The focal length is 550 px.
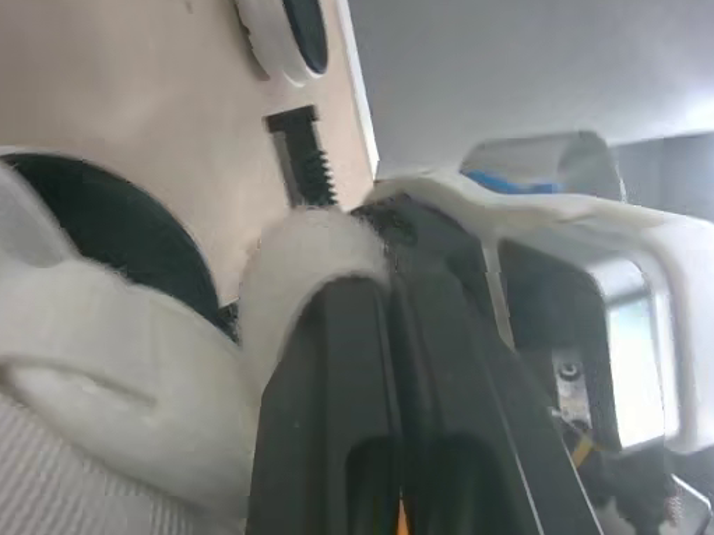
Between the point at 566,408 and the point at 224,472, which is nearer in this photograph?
the point at 224,472

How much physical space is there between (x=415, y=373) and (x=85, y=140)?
0.12 m

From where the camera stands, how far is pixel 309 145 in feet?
0.45

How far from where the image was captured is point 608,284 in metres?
0.09

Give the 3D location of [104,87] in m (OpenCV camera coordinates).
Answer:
(-0.071, -0.051, 0.151)

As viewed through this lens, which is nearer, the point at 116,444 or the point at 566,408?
the point at 116,444

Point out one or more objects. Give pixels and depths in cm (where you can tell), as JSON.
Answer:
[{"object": "table", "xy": [49, 39]}, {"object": "white strap", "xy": [299, 259], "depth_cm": 8.9}]

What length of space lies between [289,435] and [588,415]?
63 millimetres

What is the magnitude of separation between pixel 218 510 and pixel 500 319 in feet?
0.24

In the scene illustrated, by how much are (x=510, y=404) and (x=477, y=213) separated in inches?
2.90

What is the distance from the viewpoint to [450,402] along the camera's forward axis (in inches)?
2.39

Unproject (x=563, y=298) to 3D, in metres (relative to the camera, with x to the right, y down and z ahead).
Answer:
(0.036, 0.005, 0.099)

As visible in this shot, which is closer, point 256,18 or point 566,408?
point 566,408

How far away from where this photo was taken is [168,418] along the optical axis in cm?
7.0

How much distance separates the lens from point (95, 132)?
145 mm

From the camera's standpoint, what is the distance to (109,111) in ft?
0.50

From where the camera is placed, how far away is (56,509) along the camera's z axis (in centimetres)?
6.2

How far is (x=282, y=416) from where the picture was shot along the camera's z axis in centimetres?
6.5
